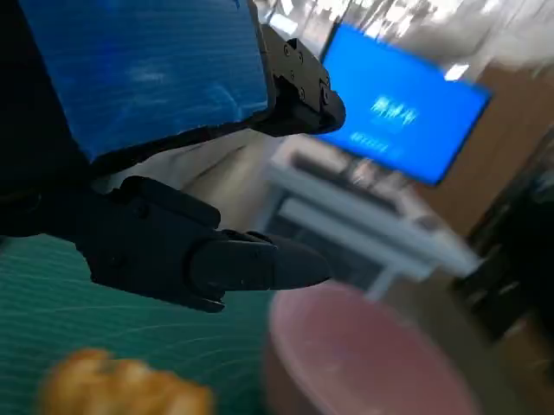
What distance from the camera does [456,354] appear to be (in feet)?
6.816

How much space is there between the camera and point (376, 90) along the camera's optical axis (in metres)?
1.124

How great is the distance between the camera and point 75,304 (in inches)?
12.12

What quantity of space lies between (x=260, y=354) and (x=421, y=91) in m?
1.048

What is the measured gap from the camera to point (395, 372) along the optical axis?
359 millimetres

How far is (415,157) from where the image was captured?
1156 millimetres

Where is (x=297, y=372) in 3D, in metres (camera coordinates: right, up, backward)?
(0.014, -0.110, -0.228)

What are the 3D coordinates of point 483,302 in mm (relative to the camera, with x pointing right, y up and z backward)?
(1608, -718, -2605)

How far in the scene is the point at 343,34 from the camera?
1064 mm

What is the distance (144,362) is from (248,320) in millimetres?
144

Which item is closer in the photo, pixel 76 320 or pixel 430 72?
pixel 76 320

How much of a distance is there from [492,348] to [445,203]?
148.3cm

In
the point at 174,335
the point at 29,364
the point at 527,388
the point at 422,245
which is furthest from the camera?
the point at 527,388

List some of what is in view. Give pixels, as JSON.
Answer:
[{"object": "bread", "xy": [122, 390]}]

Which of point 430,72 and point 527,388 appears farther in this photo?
point 527,388

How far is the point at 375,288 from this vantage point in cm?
140.1

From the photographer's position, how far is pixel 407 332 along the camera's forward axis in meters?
0.367

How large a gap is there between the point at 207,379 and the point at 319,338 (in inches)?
5.20
